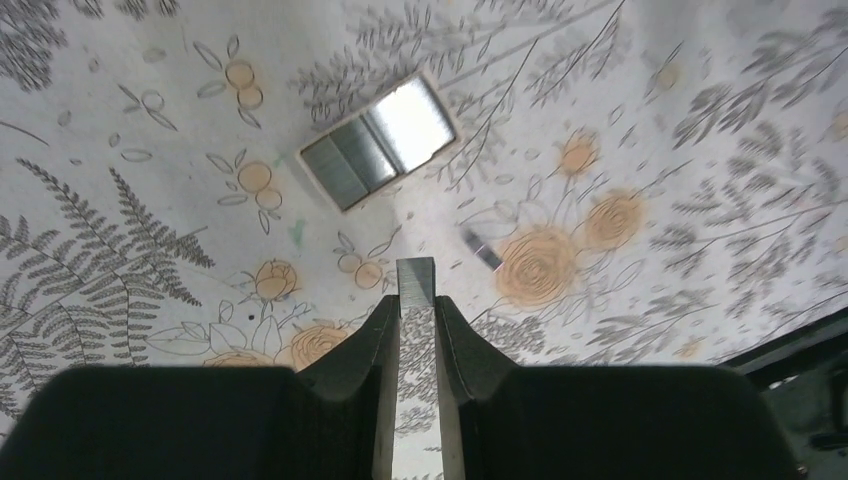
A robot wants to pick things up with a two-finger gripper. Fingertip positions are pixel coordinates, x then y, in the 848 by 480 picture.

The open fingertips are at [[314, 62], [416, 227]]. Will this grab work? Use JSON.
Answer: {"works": true}

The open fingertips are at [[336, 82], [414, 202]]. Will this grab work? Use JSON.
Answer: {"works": true}

